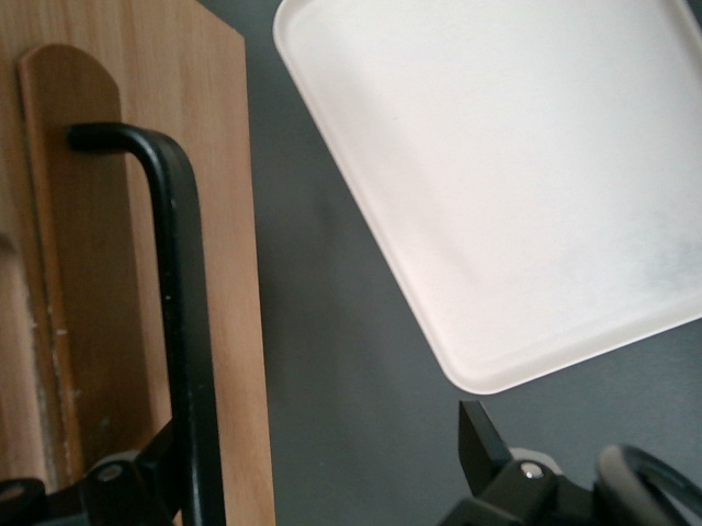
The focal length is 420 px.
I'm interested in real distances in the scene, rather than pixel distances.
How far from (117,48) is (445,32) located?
27.1 cm

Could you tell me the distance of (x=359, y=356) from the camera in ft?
1.31

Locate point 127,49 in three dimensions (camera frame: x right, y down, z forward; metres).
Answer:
(-0.082, -0.077, 0.150)

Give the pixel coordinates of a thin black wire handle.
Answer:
(181, 330)

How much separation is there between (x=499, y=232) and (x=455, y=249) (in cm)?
3.8

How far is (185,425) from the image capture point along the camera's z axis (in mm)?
114

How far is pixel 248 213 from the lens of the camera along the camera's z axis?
8.78 inches

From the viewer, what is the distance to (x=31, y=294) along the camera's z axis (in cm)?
11.4

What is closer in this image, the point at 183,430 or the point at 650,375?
the point at 183,430

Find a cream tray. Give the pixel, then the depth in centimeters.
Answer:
[516, 176], 33.9 centimeters

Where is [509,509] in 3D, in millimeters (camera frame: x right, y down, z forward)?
(31, 49, 84)

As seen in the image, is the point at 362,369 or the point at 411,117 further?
the point at 362,369

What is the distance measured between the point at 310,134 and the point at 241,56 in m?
0.16

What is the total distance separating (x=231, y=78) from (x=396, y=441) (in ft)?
1.11

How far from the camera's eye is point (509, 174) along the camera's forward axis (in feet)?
1.12

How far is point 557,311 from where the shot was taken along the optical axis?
345 millimetres

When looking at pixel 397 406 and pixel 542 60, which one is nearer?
pixel 542 60

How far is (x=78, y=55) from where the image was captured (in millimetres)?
130

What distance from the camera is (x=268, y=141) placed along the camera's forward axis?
392mm
